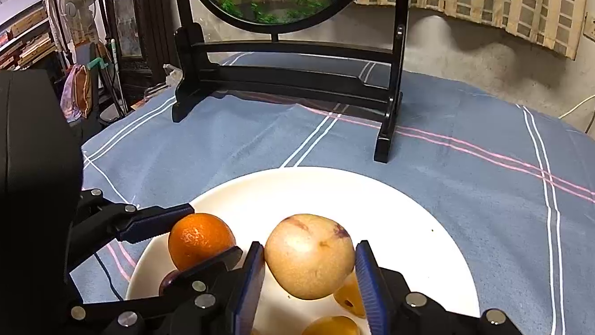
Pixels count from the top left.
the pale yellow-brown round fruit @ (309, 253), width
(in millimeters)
about 38 millimetres
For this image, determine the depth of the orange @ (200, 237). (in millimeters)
about 156 millimetres
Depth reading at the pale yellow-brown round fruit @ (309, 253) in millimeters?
about 107 millimetres
